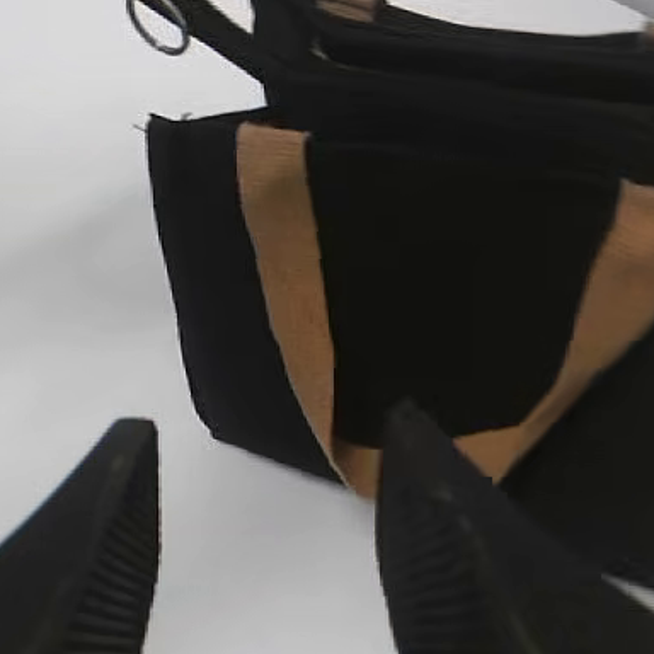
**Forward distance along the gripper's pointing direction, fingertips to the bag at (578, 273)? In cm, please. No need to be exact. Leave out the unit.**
15

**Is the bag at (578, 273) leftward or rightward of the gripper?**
right

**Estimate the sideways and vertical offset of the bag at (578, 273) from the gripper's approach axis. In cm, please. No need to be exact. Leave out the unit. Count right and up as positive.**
(10, -3)

